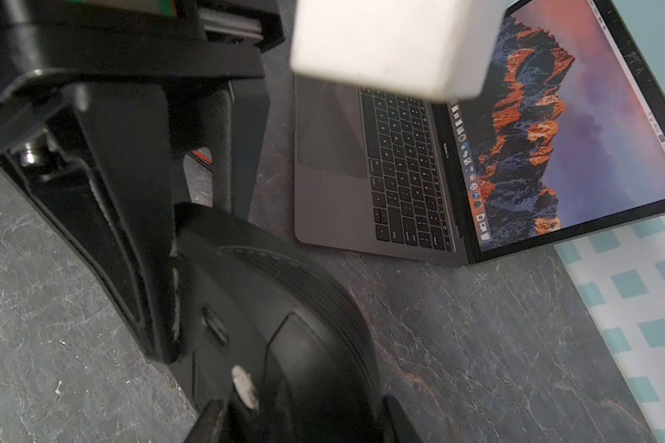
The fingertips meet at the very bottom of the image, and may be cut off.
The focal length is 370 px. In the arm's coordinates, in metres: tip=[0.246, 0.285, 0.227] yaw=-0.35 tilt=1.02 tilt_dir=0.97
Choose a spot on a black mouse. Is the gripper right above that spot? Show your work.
Black mouse: at (312, 335)
Spot straight below the gripper: (301, 430)
Offset right in the picture ~ -0.008 m (measured parallel to the ground, though from here the point appears right of the landing spot)
Offset up in the picture ~ 0.016 m
Picture right, in the arm's axes = (cos(yaw), sin(yaw)) = (cos(-0.35), sin(-0.35)) = (0.939, -0.343)
Picture up, in the arm's axes = (-sin(yaw), cos(yaw)) = (0.343, 0.939)
Move = offset right * picture right + offset up * picture up = -0.008 * (0.939, -0.343) + 0.016 * (0.343, 0.939) = (-0.002, 0.018) m
Goal = tip + move = (0.246, 0.285) + (-0.002, 0.018) = (0.244, 0.303) m
Distance to move = sqrt((-0.002)**2 + 0.018**2) = 0.018 m
Lined up (within 0.02 m)? 0.018 < 0.02, so yes
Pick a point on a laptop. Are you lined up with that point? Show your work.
Laptop: at (351, 159)
Spot straight below the gripper: (301, 430)
Offset right in the picture ~ 0.147 m
Offset up in the picture ~ 0.273 m
Picture right, in the arm's axes = (cos(yaw), sin(yaw)) = (cos(-0.35), sin(-0.35)) = (0.939, -0.343)
Picture up, in the arm's axes = (-sin(yaw), cos(yaw)) = (0.343, 0.939)
Move = offset right * picture right + offset up * picture up = 0.147 * (0.939, -0.343) + 0.273 * (0.343, 0.939) = (0.232, 0.206) m
Goal = tip + move = (0.246, 0.285) + (0.232, 0.206) = (0.478, 0.491) m
Distance to move = sqrt(0.232**2 + 0.206**2) = 0.310 m
Lined up (within 0.02 m)? 0.310 >= 0.02, so no
